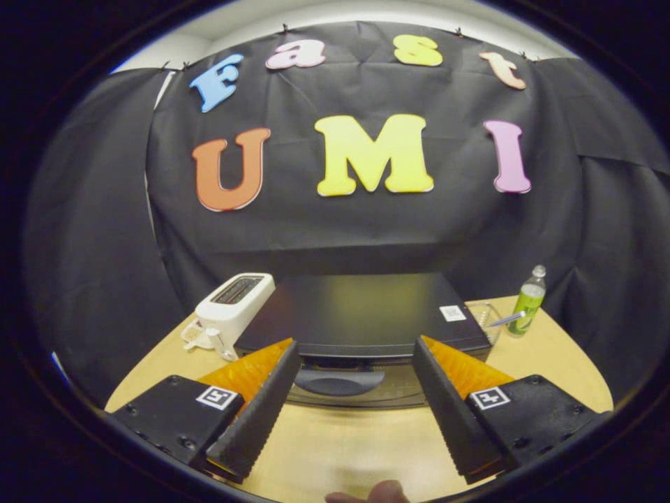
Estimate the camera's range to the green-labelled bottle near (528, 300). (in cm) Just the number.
33.0
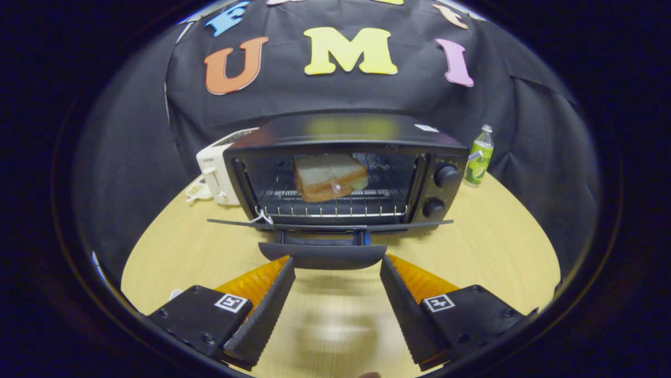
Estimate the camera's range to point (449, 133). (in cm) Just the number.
60.8
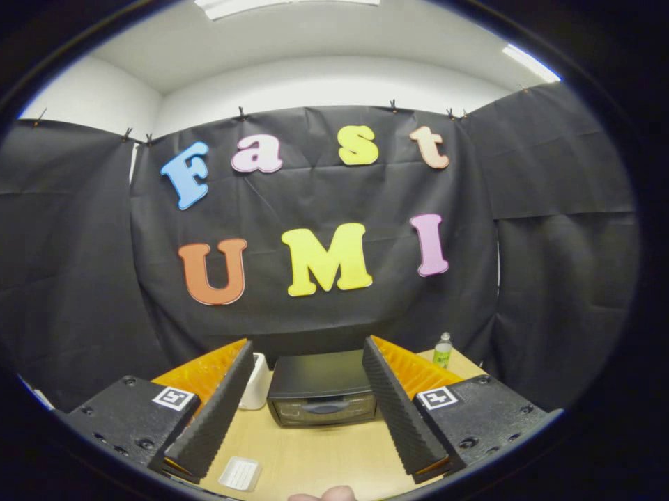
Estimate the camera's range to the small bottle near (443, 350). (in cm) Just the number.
60.9
